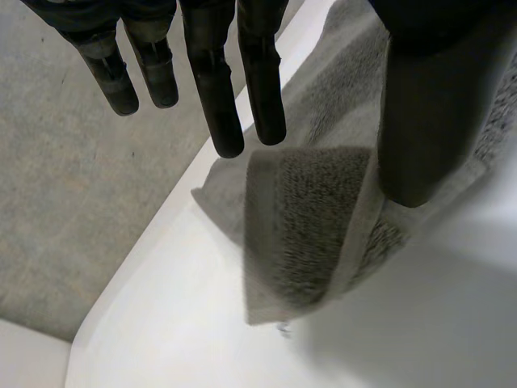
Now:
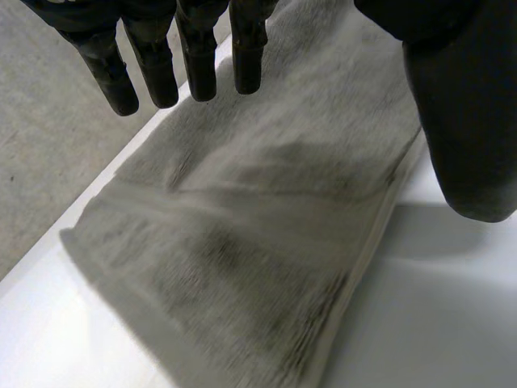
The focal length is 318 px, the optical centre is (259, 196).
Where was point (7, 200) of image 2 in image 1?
[131, 174]
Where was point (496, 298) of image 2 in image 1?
out of view
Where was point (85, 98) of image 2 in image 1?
[185, 72]
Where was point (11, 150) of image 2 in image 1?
[130, 128]
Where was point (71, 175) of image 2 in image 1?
[179, 147]
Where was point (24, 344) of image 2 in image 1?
[185, 289]
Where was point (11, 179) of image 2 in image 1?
[133, 154]
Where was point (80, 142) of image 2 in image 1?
[184, 116]
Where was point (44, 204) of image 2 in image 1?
[159, 176]
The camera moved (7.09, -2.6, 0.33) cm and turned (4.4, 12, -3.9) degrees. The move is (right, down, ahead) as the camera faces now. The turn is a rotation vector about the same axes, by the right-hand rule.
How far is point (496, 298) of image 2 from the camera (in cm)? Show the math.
Same point in image 1: out of view, so can't triangulate
Depth ≈ 11.9 cm
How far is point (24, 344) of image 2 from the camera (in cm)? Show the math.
Same point in image 1: (185, 289)
Lens distortion: small
With the camera's turn undone = (185, 289) rotated by (-4.4, -12, 3.9) degrees = (99, 317)
Disparity in x = 99 - 24 = 75 px
Pixels from centre = 99 - 259 = -160 px
Depth = (focal length · move right - pixels from centre · move ahead) / disparity = (318 · 7.09 - (-160) · 0.33) / 75 = (2254.62 - (-52.8)) / 75 = 2307.42 / 75 = 30.8 cm
